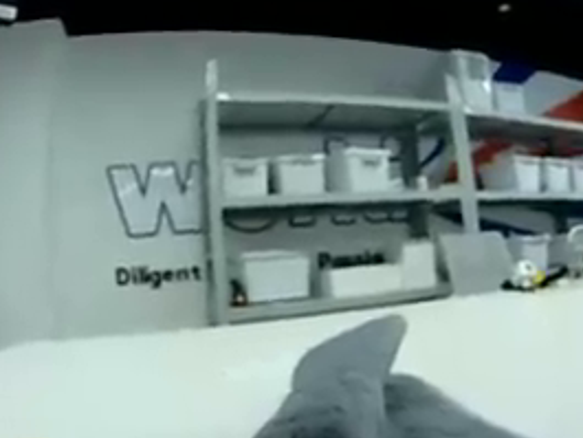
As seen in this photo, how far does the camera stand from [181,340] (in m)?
0.98

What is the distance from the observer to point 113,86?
113.13 inches

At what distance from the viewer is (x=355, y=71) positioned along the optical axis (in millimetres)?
3393

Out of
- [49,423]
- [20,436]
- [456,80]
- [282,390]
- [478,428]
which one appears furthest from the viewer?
[456,80]

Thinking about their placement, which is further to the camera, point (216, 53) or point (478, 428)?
point (216, 53)

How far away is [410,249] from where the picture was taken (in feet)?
9.12

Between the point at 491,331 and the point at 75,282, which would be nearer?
the point at 491,331

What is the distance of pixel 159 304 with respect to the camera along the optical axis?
2780 millimetres

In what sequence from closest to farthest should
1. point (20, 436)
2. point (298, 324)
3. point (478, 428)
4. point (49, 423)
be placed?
point (478, 428)
point (20, 436)
point (49, 423)
point (298, 324)

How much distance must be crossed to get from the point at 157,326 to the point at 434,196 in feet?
6.17

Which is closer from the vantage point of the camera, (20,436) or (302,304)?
(20,436)

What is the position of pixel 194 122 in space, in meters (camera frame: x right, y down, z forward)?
(-0.644, -0.641, 3.001)

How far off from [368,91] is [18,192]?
8.268 feet

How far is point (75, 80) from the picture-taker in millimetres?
2804

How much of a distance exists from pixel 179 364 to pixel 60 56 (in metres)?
2.74

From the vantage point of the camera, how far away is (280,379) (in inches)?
21.19

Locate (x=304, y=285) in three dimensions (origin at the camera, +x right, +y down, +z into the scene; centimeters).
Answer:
(7.4, 37.6, 264.6)

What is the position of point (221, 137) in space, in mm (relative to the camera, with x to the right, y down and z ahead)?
(-462, -531, 2992)

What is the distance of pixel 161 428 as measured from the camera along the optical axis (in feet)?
1.23

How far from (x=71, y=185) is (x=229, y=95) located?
1174 mm

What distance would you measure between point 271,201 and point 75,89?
1577 millimetres

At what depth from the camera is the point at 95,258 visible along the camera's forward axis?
8.860 feet

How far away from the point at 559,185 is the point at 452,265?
1358 millimetres
